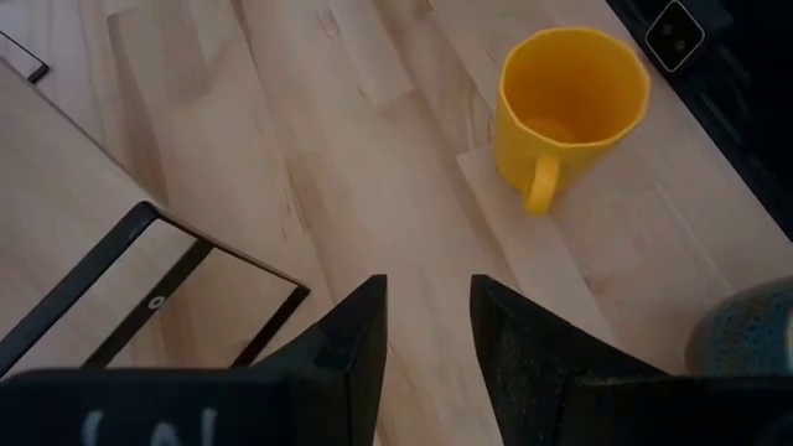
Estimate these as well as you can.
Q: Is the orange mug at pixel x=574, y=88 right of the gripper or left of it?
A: Right
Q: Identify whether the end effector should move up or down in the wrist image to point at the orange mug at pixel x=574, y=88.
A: Up
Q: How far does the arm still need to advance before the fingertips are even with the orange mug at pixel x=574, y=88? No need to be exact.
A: 21 centimetres
